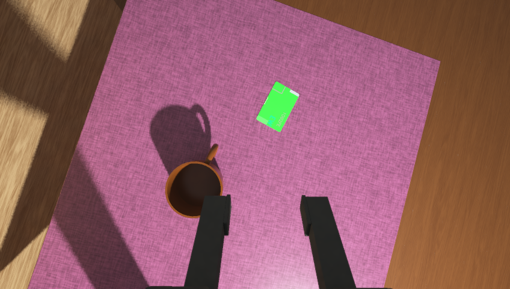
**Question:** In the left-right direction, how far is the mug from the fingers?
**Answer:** 12.0 centimetres to the left

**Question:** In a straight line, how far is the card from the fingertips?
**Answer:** 38.4 centimetres

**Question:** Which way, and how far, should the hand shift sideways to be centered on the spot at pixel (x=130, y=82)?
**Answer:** 23.8 centimetres to the left

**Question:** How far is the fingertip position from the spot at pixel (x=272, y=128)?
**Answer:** 37.2 centimetres

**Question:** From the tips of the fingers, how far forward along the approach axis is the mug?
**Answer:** 25.3 centimetres

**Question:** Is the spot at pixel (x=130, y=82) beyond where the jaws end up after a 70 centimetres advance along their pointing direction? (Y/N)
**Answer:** N

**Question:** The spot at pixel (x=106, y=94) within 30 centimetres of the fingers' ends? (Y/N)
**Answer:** N

